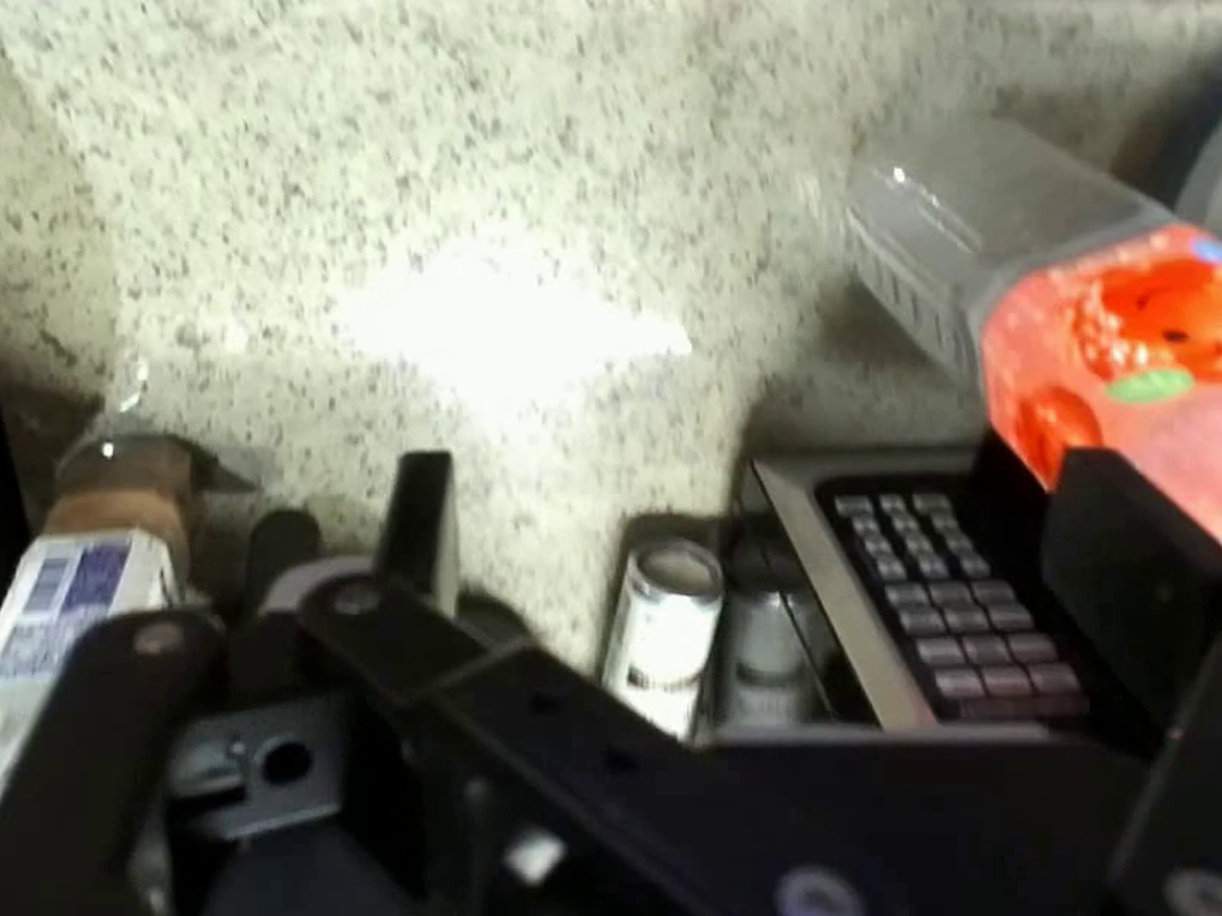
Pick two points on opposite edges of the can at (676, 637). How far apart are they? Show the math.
True size ≈ 5.5 cm
Edges: (613, 623), (712, 645)
Size in pixels = √((712 − 613)² + (645 − 623)²) = 101 px
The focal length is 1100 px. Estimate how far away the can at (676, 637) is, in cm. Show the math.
Depth = focal length × true size / size in pixels = 1100 × 5.5 / 101 = 59.9 cm
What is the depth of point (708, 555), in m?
0.60
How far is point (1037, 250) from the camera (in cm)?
37.9
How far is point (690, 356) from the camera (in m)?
0.55
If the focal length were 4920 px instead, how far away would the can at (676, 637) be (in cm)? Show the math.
Depth = focal length × true size / size in pixels = 4920 × 5.5 / 101 = 267.9 cm
